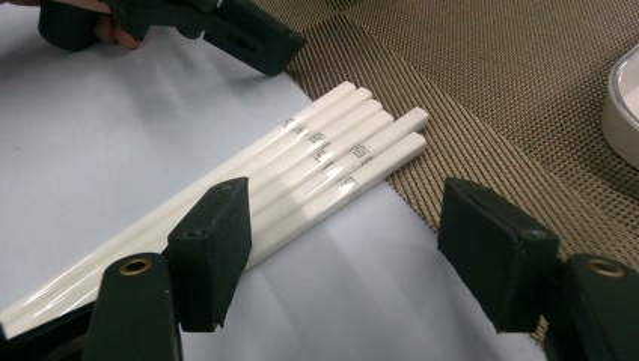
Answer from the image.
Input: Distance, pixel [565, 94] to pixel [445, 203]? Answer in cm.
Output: 9.5
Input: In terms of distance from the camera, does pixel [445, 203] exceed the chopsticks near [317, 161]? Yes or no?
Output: no
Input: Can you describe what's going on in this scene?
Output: Several white sticks that look like chopsticks lie side by side on a pale surface, next to brown woven matting. Black gripper jaws reach in from the bottom, and a hand with another black device is at the top left. Part of a pale, round-edged container shows at the right.
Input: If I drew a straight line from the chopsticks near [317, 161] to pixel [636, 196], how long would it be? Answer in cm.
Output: 10.9
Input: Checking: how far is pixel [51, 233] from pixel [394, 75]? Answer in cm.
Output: 15.6
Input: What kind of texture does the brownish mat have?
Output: A woven texture
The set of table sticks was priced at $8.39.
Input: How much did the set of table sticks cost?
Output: $8.39
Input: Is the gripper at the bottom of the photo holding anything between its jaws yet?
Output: No, its jaws are open
